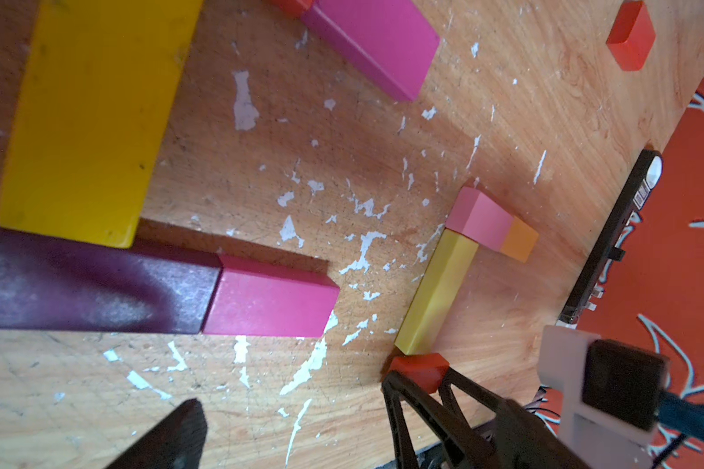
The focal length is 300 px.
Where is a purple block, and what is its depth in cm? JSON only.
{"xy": [53, 283], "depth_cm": 8.6}
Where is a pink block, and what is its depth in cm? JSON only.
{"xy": [374, 26], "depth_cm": 11.3}
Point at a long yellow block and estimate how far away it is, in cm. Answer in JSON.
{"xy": [112, 39], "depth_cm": 7.6}
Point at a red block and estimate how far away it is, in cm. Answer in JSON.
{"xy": [629, 40], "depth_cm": 24.2}
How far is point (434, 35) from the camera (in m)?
0.131
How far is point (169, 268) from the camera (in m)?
0.102
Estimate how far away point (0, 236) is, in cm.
7.7
